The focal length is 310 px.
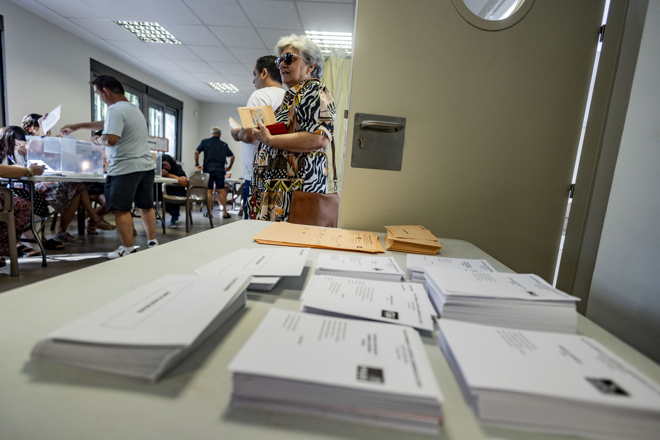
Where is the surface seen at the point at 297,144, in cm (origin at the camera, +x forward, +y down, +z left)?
(138, -33, 14)

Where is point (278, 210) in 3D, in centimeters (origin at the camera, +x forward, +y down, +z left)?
(148, -4, 24)

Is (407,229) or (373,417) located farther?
(407,229)

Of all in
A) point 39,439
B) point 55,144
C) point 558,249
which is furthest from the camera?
point 55,144

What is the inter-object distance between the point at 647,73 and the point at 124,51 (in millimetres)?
6662

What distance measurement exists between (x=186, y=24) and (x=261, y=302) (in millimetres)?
4887

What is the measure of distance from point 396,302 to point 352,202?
0.88 meters

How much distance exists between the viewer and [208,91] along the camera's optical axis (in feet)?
25.1

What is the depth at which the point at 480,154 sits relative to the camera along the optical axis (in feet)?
4.42

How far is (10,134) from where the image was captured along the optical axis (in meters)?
2.75

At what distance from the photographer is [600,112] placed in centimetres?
128

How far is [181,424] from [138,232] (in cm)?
434

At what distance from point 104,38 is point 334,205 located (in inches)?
221

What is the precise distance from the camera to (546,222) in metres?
1.39

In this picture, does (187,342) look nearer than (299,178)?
Yes

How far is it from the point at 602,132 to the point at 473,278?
1.17 meters

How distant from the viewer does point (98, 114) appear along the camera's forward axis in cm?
541

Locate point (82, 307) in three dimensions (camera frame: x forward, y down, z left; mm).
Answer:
(467, 131, 372)

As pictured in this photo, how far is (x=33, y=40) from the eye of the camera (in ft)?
13.6

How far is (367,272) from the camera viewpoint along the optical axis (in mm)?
688

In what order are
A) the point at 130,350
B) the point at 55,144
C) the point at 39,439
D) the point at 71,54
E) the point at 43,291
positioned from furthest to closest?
the point at 71,54 > the point at 55,144 > the point at 43,291 > the point at 130,350 > the point at 39,439

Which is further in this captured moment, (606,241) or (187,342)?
(606,241)

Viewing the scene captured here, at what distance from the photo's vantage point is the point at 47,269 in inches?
96.0
